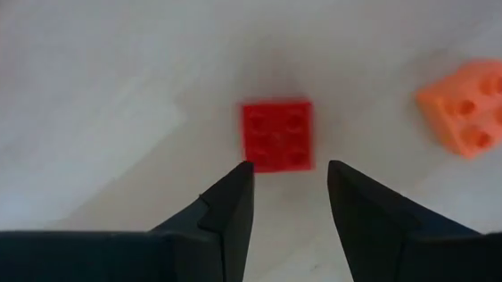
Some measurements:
Would the square red block located at column 276, row 135 have to move leftward in the image to sit directly above or below the orange block located at column 474, row 116?
1: yes
2: no
Answer:
2
If the aim is to nudge the orange block located at column 474, row 116 so it ends up nearer the square red block located at column 276, row 135, should the gripper contact the orange block located at column 474, row 116 on its right or left side from the camera's perspective?
1: left
2: right
Answer:
2
